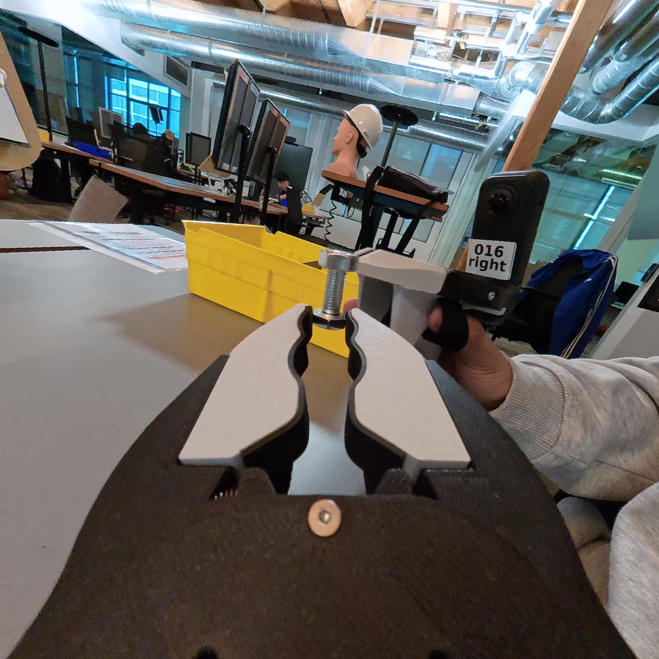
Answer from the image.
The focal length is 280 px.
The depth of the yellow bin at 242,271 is 370 mm.
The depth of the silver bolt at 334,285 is 134 mm.
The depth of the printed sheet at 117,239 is 564 mm.
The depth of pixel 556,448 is 213 mm.
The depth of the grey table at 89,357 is 245 mm.
